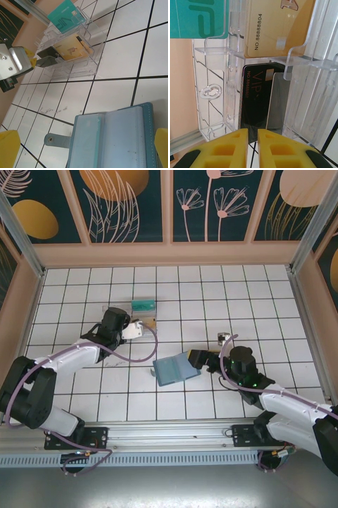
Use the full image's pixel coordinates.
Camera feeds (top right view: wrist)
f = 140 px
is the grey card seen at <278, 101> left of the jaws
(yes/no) no
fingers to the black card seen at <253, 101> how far about 3.7 centimetres
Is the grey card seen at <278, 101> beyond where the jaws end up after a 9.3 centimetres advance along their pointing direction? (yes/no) no
